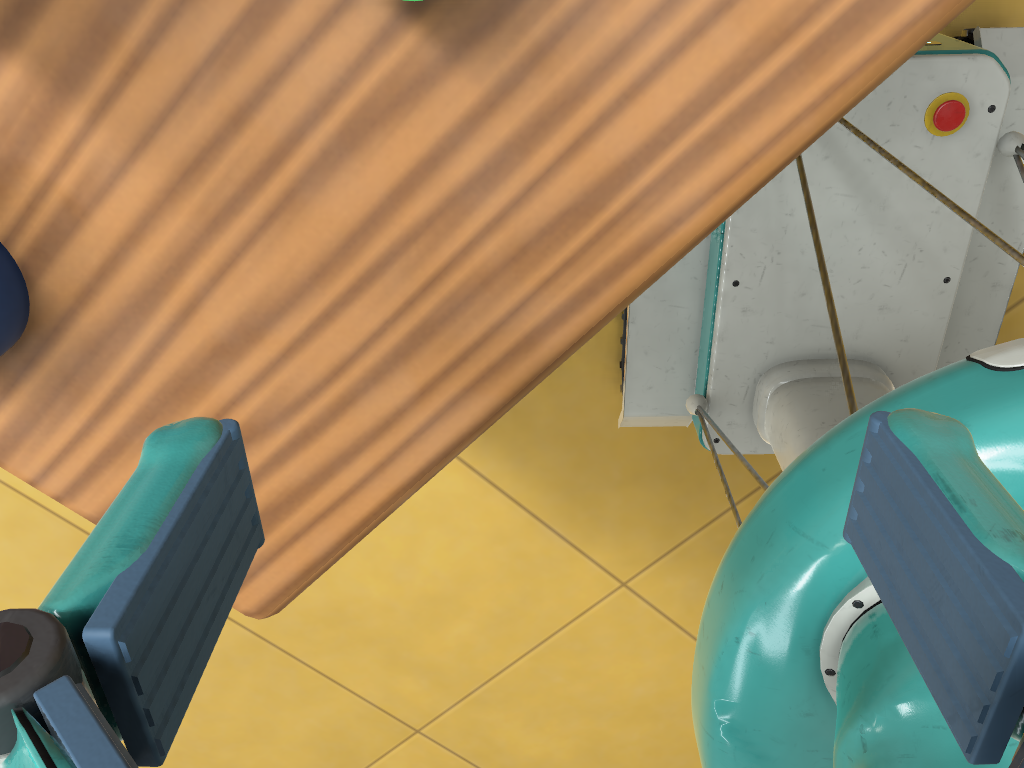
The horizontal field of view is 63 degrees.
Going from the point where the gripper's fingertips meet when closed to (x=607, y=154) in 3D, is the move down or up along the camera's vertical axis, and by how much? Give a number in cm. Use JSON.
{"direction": "up", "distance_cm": 12.2}

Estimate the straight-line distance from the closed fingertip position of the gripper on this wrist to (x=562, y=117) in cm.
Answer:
28.4

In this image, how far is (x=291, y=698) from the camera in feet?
5.768

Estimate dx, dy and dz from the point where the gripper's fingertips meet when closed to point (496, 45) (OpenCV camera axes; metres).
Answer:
(-0.013, -0.163, 0.233)

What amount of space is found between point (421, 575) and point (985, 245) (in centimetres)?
107.1

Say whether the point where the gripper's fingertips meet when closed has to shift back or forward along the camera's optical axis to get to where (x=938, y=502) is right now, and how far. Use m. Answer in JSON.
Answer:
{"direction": "back", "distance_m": 0.027}

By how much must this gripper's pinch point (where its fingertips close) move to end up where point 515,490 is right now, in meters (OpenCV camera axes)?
(0.000, 0.173, 1.337)

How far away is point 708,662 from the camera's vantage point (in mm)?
536

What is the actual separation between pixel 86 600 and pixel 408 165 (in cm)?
32.5

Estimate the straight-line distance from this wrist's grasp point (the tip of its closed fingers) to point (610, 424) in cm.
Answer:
127.5

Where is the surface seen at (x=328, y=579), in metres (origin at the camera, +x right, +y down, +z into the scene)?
(-0.347, 0.370, 1.585)

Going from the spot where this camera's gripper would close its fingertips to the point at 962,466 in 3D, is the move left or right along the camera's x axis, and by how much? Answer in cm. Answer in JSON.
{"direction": "right", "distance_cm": 5.5}

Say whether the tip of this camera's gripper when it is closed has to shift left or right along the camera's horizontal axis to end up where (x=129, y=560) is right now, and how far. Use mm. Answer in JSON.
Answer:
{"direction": "left", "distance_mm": 53}

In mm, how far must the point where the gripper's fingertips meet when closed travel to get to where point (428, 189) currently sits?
291

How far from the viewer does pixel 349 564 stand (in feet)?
5.136

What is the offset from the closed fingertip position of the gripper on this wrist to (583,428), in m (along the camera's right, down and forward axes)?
(0.113, 0.060, 1.269)

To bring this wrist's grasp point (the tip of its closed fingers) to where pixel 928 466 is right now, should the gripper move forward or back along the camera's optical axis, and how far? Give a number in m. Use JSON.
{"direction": "back", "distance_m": 0.021}

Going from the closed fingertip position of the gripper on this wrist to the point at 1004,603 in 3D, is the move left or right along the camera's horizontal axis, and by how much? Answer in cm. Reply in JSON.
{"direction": "right", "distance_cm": 4.9}

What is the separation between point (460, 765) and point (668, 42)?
181.0 centimetres

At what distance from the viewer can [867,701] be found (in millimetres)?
400
